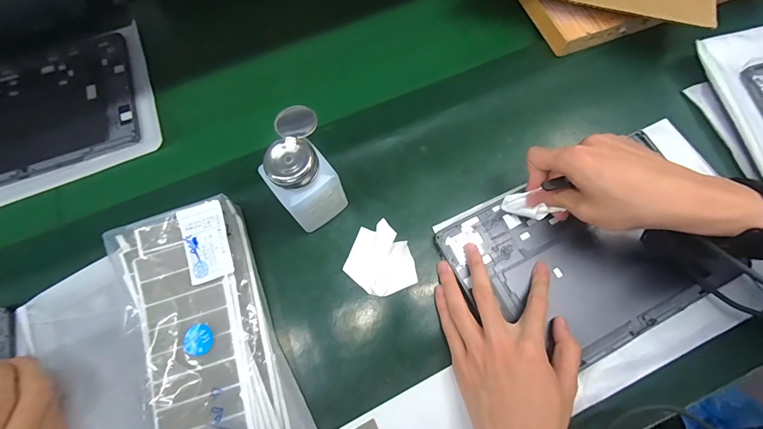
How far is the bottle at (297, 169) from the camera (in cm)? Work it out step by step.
Endpoints: (277, 114), (319, 227)
True span: about 11.0 cm
Span in pixels = sqrt((319 - 277)^2 + (227 - 114)^2) = 121 px
Focal length: about 360 px
Depth = focal length * true span / span in pixels = 360 * 11.0 / 121 = 32.7 cm
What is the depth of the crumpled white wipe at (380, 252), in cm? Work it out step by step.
Endpoints: (360, 228), (416, 283)
True span: about 7.7 cm
Span in pixels = sqrt((416 - 360)^2 + (283 - 228)^2) = 78 px
Depth = focal length * true span / span in pixels = 360 * 7.7 / 78 = 35.5 cm
